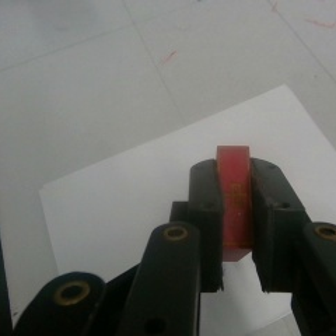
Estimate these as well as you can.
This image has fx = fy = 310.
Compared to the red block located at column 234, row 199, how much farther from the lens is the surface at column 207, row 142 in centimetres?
7.1 cm
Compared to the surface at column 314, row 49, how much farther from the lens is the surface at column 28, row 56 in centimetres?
3.2 cm
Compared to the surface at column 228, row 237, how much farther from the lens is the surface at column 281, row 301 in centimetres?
3.7 cm
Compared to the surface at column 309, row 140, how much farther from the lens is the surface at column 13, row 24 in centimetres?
7.3 cm
